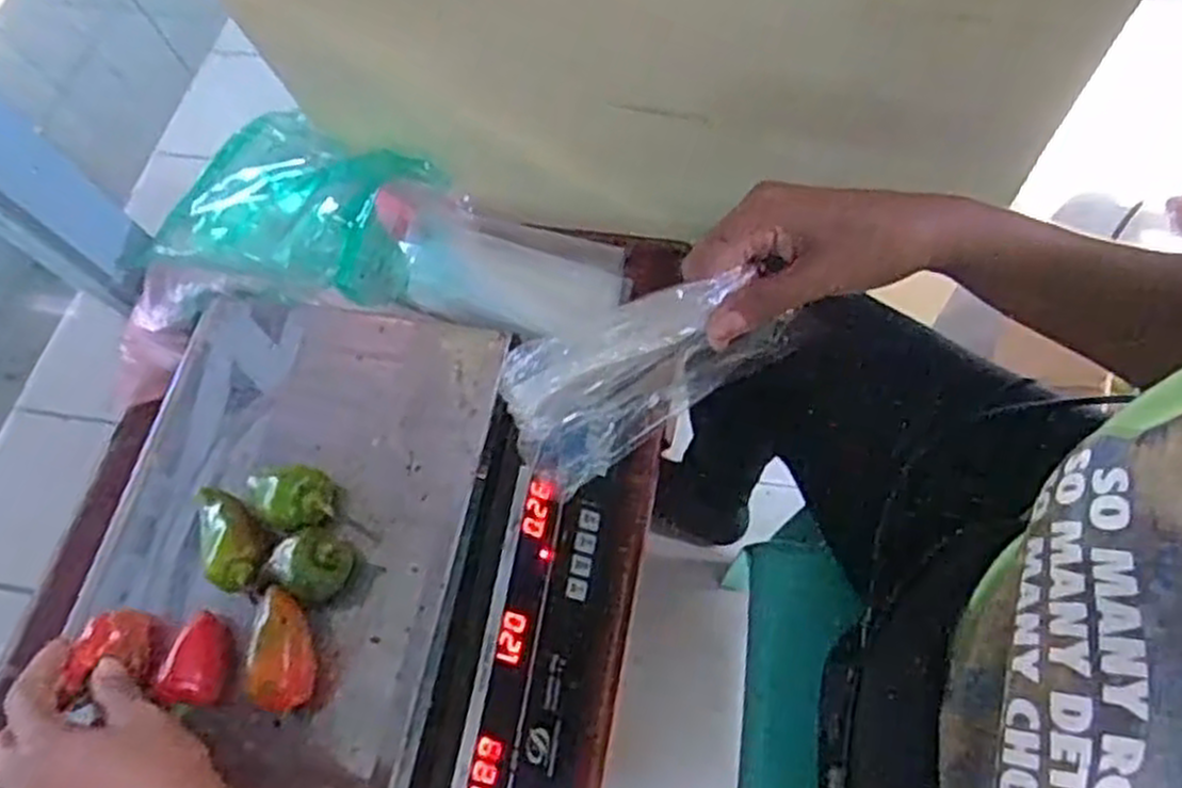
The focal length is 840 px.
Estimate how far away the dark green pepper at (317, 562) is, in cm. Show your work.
Endpoints: (276, 545), (344, 591)
Physical size: about 5.0 cm
Size in pixels = sqrt((344 - 276)^2 + (591 - 545)^2) = 82 px
Depth = focal length * physical size / size in pixels = 840 * 5.0 / 82 = 51.2 cm
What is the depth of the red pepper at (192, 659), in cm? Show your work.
Endpoints: (216, 615), (170, 707)
Physical size: about 5.9 cm
Size in pixels = sqrt((216 - 170)^2 + (707 - 615)^2) = 103 px
Depth = focal length * physical size / size in pixels = 840 * 5.9 / 103 = 48.1 cm
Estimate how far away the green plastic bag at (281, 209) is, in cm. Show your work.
Endpoints: (172, 208), (404, 294)
Physical size: about 19.6 cm
Size in pixels = sqrt((404 - 172)^2 + (294 - 208)^2) = 247 px
Depth = focal length * physical size / size in pixels = 840 * 19.6 / 247 = 66.7 cm
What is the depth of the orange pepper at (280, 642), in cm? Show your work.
Endpoints: (286, 592), (267, 712)
Physical size: about 7.0 cm
Size in pixels = sqrt((286 - 267)^2 + (712 - 592)^2) = 121 px
Depth = focal length * physical size / size in pixels = 840 * 7.0 / 121 = 48.6 cm
